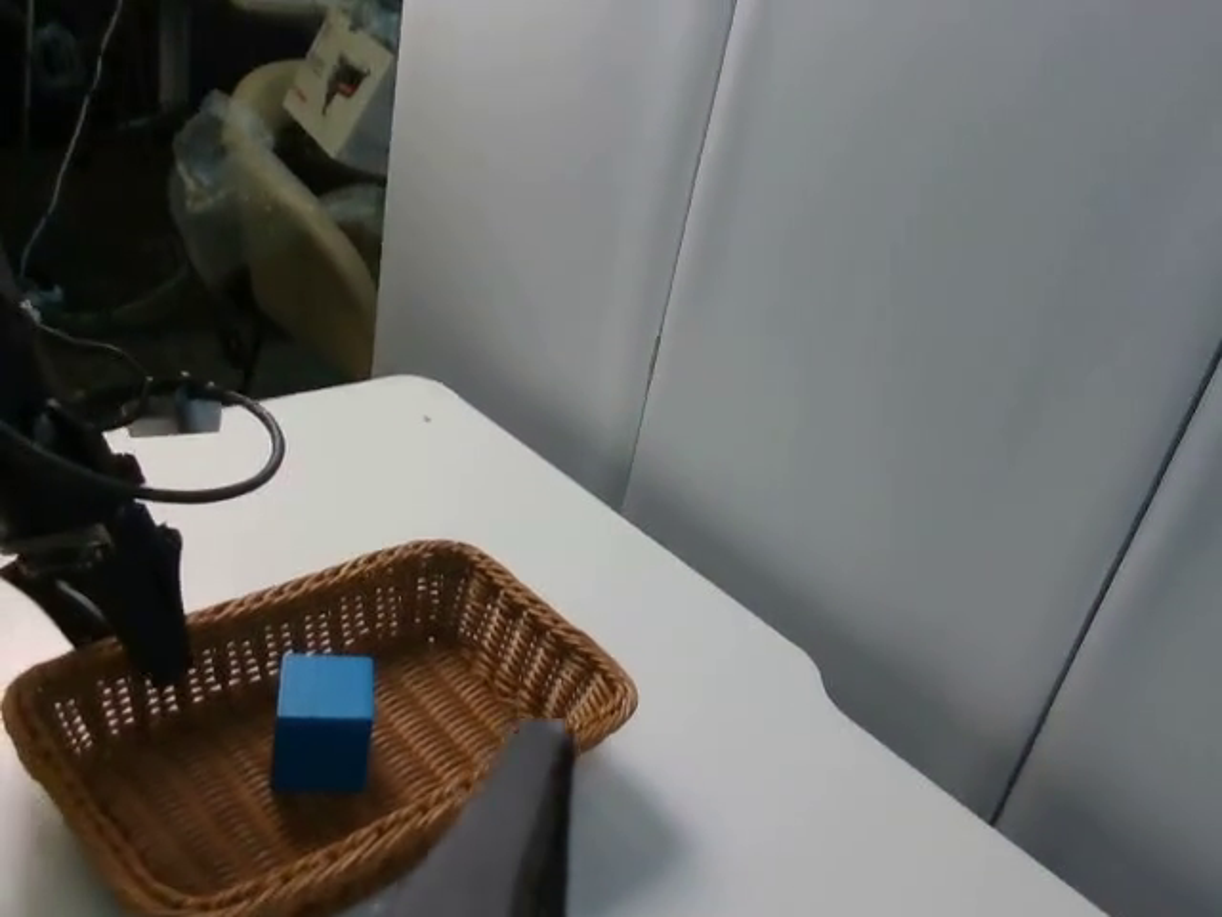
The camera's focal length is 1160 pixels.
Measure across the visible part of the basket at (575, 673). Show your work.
Real span ≈ 30.1 cm
Opposite edges: (69, 825), (603, 650)
Apparent span = √((603 − 69)² + (825 − 650)²) = 562 px
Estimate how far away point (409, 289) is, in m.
1.204
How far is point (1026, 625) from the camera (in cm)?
77.1
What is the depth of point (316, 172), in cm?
238.1
